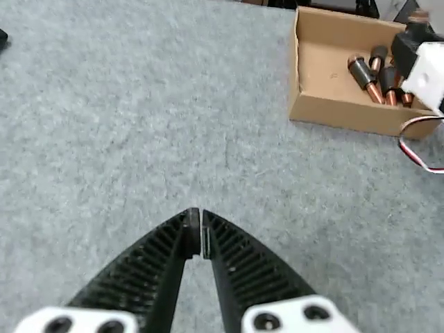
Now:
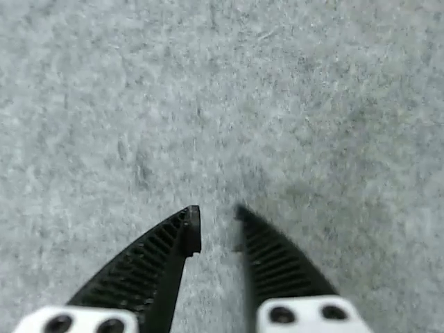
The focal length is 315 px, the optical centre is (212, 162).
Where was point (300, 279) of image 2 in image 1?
on the gripper
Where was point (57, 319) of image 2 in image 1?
on the gripper
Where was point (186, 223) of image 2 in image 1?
on the gripper
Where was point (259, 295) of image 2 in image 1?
on the gripper
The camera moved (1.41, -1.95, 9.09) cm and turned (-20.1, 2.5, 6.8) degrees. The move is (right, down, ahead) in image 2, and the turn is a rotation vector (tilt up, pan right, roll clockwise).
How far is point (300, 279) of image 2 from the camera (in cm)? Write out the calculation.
In image 1: it moves with the camera, so can't triangulate
Depth by eye ≈ 8.8 cm
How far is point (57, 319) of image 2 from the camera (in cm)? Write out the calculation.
In image 1: it moves with the camera, so can't triangulate
Depth by eye ≈ 7.4 cm
